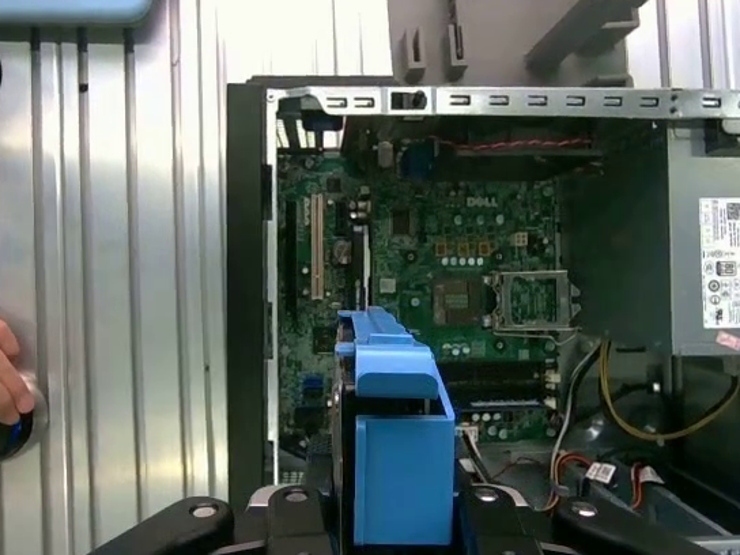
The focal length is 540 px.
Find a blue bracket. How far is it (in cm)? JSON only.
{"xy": [406, 450], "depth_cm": 11.1}
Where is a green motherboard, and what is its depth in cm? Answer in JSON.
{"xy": [460, 256], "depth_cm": 44.9}
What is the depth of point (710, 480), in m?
0.414
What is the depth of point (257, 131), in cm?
29.4
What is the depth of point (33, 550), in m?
0.451
